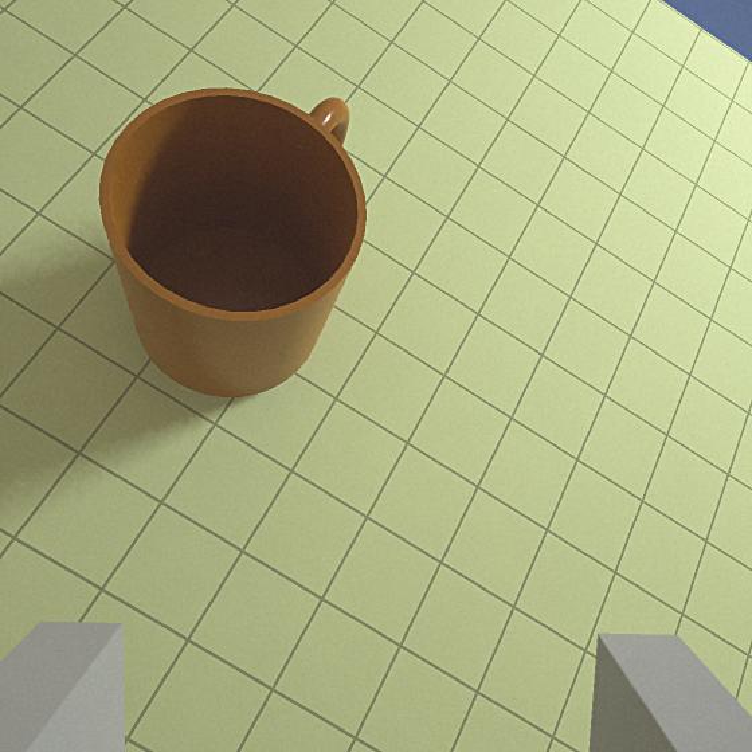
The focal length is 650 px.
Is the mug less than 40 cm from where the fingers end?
Yep.

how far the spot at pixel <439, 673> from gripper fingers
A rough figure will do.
19 cm.

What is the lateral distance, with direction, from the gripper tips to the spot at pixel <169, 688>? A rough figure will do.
7 cm left.

